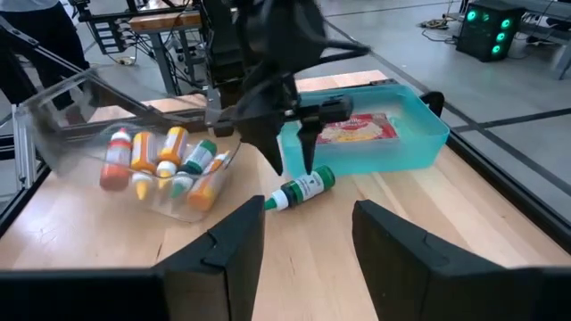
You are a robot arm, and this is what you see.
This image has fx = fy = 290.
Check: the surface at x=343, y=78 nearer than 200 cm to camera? yes
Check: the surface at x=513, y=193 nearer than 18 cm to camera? no
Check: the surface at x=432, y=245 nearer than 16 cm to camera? yes
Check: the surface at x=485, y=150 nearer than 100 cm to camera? no
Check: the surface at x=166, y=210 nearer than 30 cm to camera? no
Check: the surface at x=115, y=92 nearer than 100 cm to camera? yes
